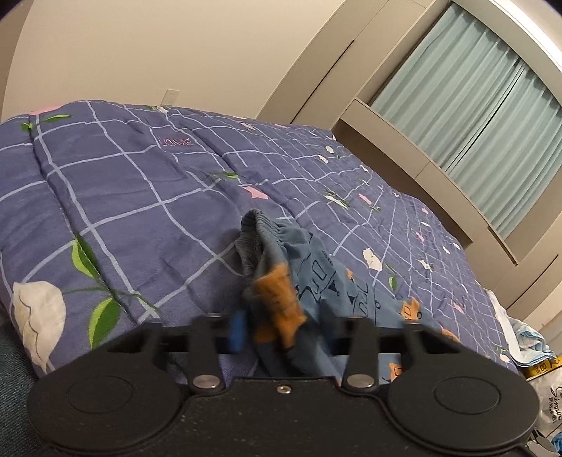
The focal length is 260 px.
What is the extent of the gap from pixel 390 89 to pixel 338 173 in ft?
5.986

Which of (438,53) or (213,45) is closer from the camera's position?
(213,45)

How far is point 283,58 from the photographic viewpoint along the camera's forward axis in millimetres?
1546

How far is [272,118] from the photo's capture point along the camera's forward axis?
190.5 centimetres

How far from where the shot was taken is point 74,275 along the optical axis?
0.110m

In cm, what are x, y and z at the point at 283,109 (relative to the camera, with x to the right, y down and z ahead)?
(-1.2, -102.9, 185.0)

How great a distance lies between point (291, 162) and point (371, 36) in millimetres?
1745

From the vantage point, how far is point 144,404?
46 mm

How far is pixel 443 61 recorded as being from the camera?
1586 mm

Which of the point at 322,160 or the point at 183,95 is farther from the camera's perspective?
the point at 183,95

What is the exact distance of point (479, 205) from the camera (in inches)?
73.64

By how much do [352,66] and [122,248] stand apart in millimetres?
1993

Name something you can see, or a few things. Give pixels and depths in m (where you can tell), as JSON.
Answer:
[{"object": "pants", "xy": [278, 281], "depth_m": 0.135}, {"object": "plastic bag", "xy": [548, 397]}]

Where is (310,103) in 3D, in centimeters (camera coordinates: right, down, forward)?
(19.3, -103.5, 176.3)

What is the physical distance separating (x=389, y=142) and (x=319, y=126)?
526 mm

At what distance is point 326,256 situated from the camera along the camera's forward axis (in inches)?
8.51

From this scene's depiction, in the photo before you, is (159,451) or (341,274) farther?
(341,274)

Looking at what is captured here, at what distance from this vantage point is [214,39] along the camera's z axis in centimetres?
100.7
